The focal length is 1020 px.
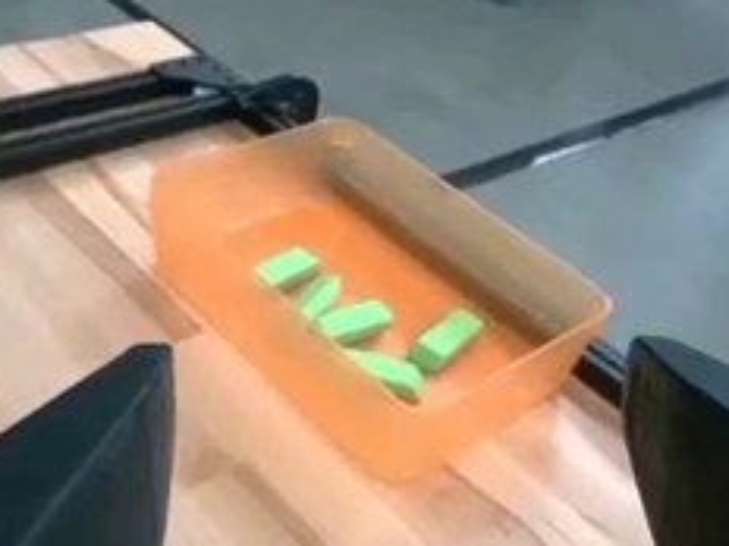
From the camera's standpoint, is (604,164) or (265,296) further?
(604,164)

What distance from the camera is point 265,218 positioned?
746mm

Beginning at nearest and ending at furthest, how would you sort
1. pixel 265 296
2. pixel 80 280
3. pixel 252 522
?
1. pixel 252 522
2. pixel 265 296
3. pixel 80 280

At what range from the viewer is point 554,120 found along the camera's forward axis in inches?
116.11

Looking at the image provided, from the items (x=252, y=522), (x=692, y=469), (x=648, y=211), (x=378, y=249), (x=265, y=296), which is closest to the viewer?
(x=692, y=469)

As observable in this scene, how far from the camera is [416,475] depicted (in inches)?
22.64

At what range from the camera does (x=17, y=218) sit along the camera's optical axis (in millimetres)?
695

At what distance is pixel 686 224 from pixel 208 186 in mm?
2142

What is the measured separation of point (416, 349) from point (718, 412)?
1.843 ft

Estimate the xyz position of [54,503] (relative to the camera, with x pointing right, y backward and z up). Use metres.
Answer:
(-0.022, -0.072, -0.016)

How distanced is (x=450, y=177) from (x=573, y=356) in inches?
77.37

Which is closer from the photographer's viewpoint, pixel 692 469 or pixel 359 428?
pixel 692 469

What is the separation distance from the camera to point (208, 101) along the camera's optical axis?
837mm

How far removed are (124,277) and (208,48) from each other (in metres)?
2.332

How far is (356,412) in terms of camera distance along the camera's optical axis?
1.859 ft

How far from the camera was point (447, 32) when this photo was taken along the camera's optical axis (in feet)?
10.878

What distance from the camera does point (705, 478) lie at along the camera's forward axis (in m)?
0.098

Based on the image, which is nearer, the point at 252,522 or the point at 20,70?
the point at 252,522

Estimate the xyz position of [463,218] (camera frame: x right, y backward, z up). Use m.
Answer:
(0.068, -0.715, 0.039)

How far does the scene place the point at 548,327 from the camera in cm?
67.2

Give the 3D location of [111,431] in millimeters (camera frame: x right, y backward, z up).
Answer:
(-21, -84, -13)

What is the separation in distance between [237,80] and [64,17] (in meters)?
2.199

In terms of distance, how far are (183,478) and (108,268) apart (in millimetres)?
182
